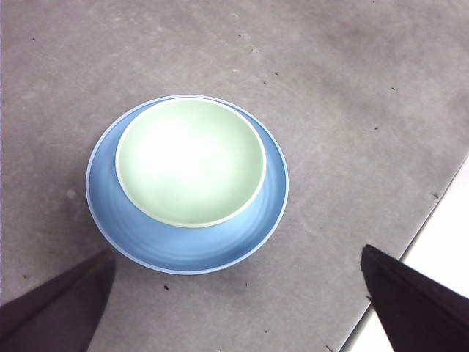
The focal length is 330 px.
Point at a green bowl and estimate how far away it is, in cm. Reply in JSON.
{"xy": [191, 161], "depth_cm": 34.8}
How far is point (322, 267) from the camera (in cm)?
34.0
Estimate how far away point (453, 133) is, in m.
0.444
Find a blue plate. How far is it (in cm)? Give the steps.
Pixel: (163, 247)
Edges: (86, 184), (287, 184)
Apparent size = 287 − 86 = 201 px
Physical size ≈ 19.0 cm
Depth = focal length × physical size ÷ apparent size = 330 × 19.0 ÷ 201 = 31.2 cm
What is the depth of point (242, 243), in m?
0.308
